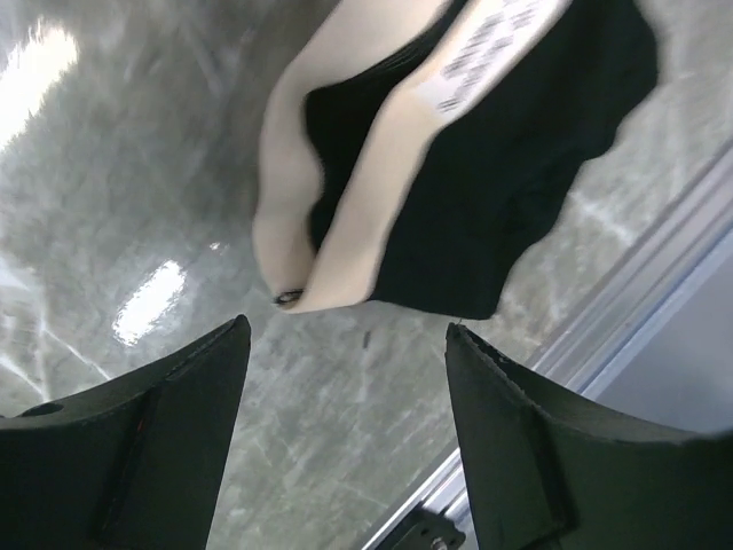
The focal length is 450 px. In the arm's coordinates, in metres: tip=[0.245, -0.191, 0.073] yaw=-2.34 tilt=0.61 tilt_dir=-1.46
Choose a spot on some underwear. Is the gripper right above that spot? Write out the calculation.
Underwear: pixel (424, 217)
Spot straight below the gripper: (312, 286)
Error right in the picture ≈ 0.063 m
Error up in the picture ≈ 0.015 m
Picture right, in the arm's axes = (cos(yaw), sin(yaw)) = (cos(-2.34), sin(-2.34)) = (-0.696, -0.718)
Picture up, in the arm's axes = (-sin(yaw), cos(yaw)) = (0.718, -0.696)
Move = error right · picture right + error up · picture up = 0.063 · (-0.696, -0.718) + 0.015 · (0.718, -0.696) = (-0.033, -0.056) m
Goal = tip + move = (0.245, -0.191) + (-0.033, -0.056) = (0.212, -0.247) m
Distance to move = √((-0.033)² + (-0.056)²) = 0.065 m
Lined up (within 0.02 m)? 0.065 ≥ 0.02, so no
